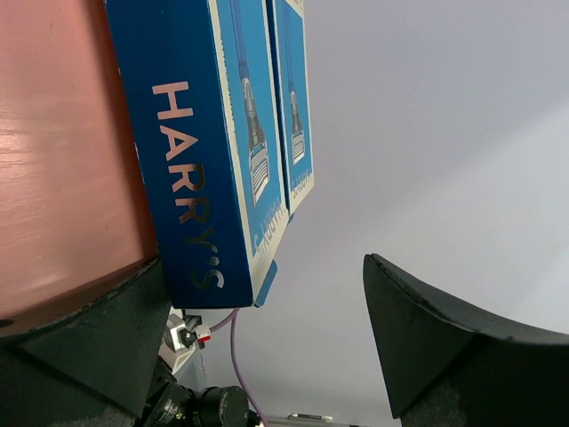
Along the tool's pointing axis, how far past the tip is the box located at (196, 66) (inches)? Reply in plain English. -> The remaining forward travel before the fingers are even with the box located at (196, 66) is 1.0 inches.
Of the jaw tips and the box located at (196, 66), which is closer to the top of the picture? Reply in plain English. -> The box located at (196, 66) is nearer the top of the picture than the jaw tips.
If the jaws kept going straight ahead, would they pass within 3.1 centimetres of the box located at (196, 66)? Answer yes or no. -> no
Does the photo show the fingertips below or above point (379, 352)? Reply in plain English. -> The fingertips appear above point (379, 352) in the photo.
